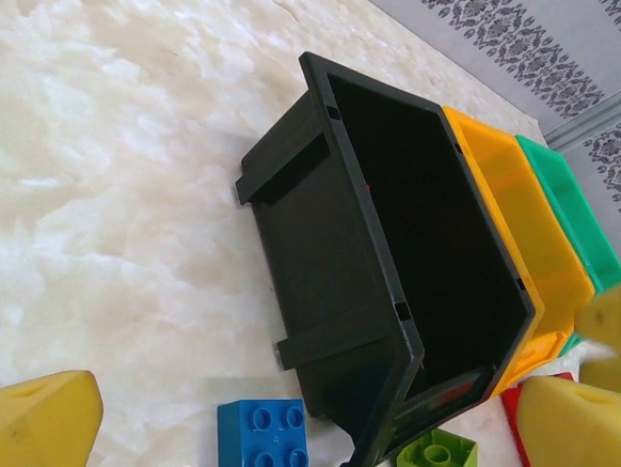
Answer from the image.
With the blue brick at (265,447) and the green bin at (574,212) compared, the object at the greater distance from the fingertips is the green bin.
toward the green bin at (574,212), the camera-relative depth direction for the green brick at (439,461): farther
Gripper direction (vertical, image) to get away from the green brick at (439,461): up.
